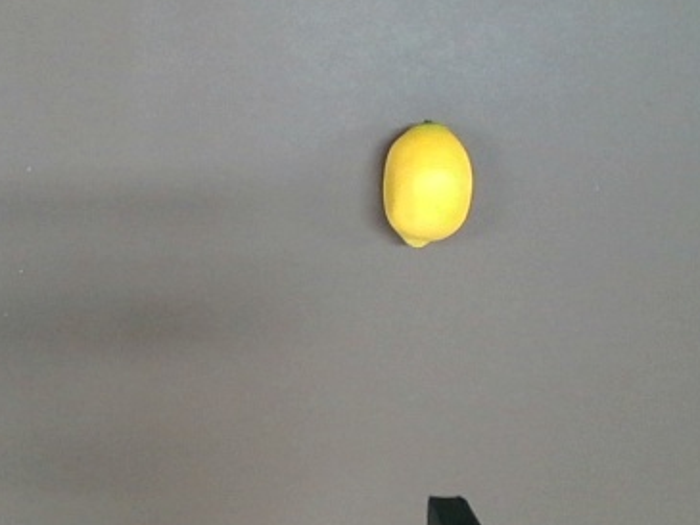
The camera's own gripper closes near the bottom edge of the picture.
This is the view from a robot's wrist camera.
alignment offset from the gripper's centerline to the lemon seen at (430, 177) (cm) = right by 13.3, up by 6.4
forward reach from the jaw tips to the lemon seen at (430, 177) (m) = 0.357
